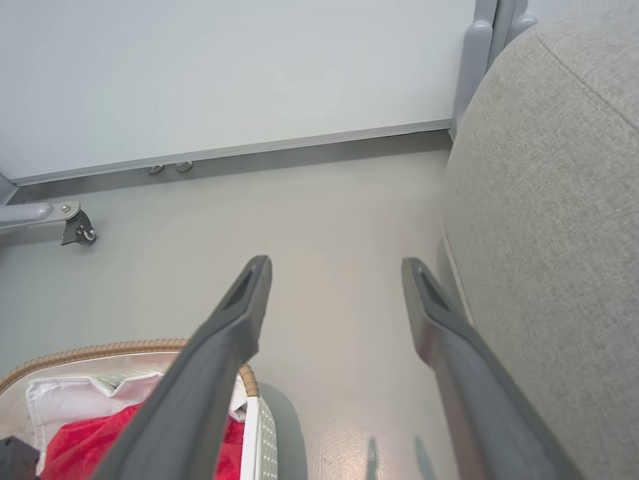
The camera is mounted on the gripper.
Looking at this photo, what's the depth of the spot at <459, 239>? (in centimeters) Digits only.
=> 32.5
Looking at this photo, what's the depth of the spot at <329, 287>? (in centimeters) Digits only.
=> 50.1
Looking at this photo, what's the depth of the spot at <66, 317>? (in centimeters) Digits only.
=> 54.2
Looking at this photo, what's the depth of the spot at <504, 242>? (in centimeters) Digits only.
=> 23.2
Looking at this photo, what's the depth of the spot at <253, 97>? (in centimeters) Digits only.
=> 55.5
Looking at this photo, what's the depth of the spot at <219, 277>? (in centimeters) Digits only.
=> 54.4
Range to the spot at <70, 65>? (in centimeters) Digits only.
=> 50.9
